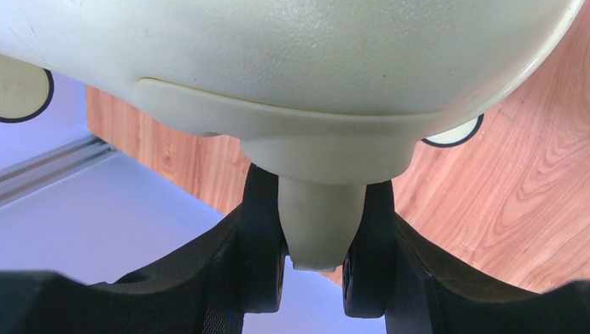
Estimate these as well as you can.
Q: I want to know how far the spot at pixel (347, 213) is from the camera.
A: roughly 0.099 meters
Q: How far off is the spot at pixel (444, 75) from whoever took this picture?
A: roughly 0.067 meters
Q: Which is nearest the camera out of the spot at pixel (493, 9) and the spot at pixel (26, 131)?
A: the spot at pixel (493, 9)
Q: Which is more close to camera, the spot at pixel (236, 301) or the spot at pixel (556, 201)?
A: the spot at pixel (236, 301)
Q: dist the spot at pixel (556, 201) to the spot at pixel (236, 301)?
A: roughly 0.310 meters
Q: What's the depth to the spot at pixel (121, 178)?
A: roughly 0.586 meters
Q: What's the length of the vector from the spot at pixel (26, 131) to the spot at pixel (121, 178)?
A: roughly 0.134 meters
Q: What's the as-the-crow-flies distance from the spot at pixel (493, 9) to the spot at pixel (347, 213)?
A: roughly 0.059 meters
